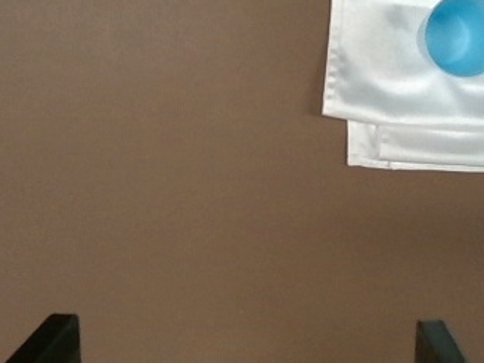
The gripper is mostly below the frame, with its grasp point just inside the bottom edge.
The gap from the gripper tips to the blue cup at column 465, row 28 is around 0.416 metres.
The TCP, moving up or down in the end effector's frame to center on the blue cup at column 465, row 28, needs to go 0.122 metres up.
